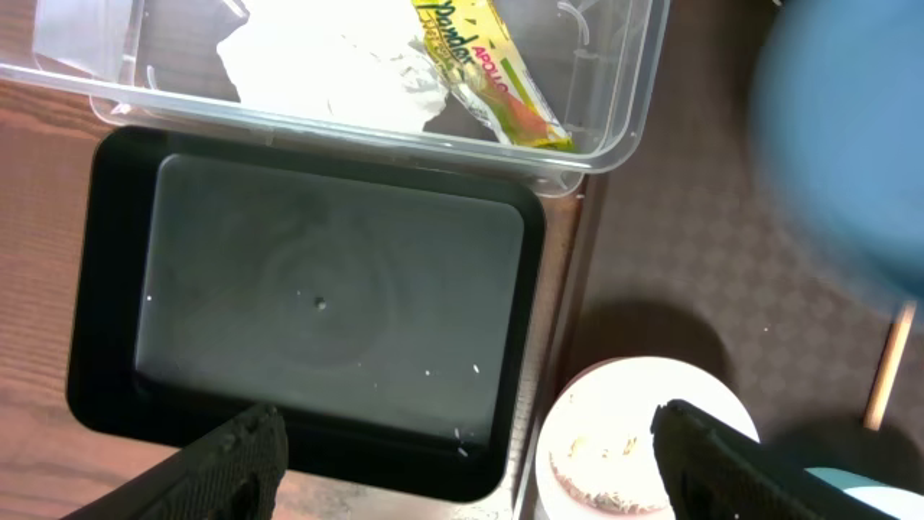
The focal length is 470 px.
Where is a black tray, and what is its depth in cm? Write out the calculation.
Pixel: (309, 283)
Opposite edges: (81, 274), (522, 348)
Span in pixels = √((522 - 81)² + (348 - 274)²) = 447 px
Real span ≈ 27.4 cm
Depth = focal length × real span / span in pixels = 470 × 27.4 / 447 = 28.8 cm
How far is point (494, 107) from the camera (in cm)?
25.5
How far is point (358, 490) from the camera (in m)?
0.318
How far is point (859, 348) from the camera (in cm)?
28.5
